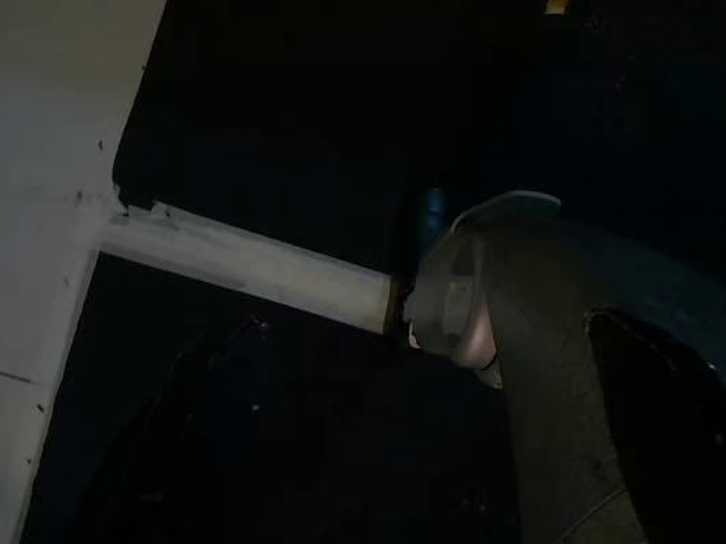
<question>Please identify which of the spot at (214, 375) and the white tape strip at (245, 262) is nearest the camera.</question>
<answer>the spot at (214, 375)</answer>
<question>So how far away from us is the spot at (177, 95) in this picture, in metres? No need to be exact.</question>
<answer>roughly 0.61 m</answer>
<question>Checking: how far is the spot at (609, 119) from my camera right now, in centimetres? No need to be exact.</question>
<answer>roughly 64 cm</answer>
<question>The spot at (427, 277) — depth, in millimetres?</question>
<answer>roughly 409 mm</answer>
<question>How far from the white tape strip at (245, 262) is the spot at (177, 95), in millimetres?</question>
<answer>roughly 193 mm</answer>
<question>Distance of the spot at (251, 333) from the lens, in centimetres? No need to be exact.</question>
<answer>roughly 10 cm</answer>
